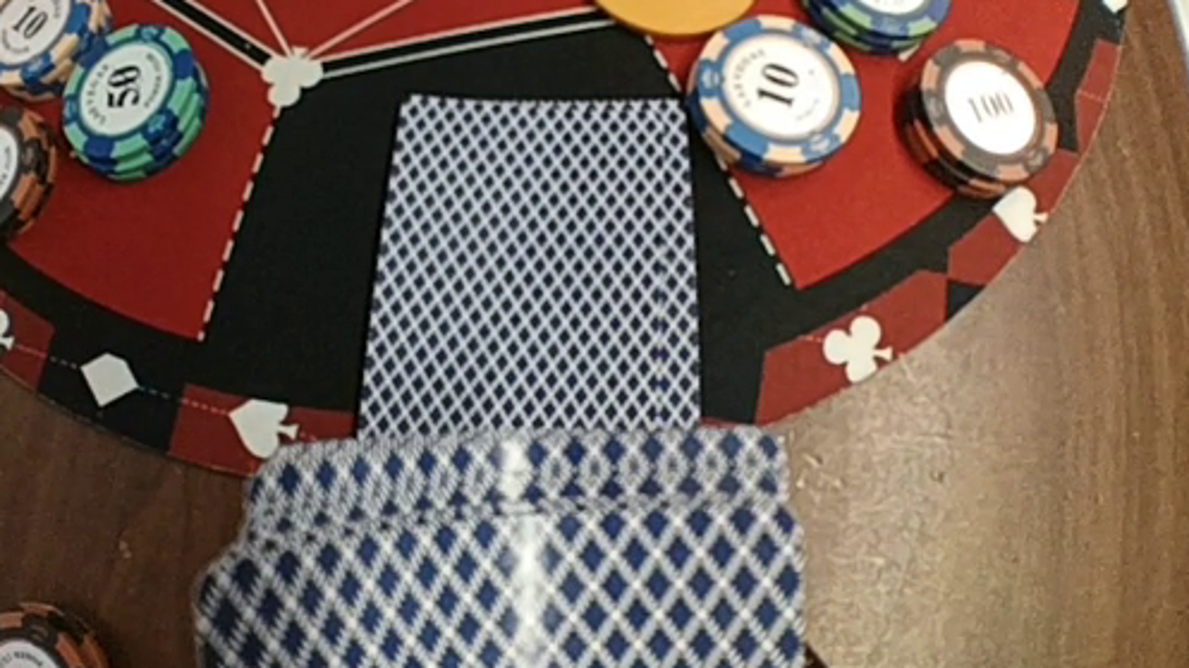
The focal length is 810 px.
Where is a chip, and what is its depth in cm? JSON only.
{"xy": [773, 94], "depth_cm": 17.8}
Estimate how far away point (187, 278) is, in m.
0.179
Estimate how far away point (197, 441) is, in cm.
16.6
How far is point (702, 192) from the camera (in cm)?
18.2
